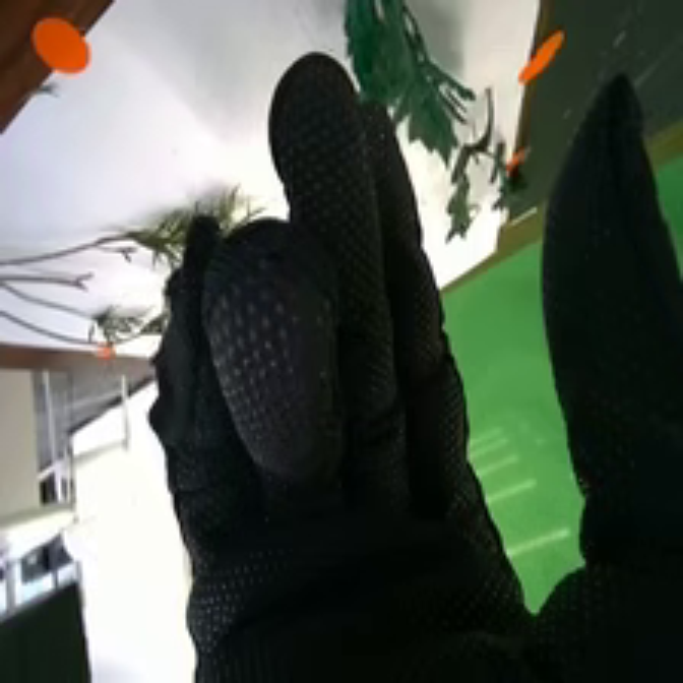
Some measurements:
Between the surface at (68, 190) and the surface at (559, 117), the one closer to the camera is the surface at (68, 190).
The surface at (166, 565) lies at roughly 110.9 inches from the camera.
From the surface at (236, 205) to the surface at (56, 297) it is 4.0 inches.
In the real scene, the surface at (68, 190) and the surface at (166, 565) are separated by 125.7 inches, point to point.
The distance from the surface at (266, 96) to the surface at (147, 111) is 1.7 inches.
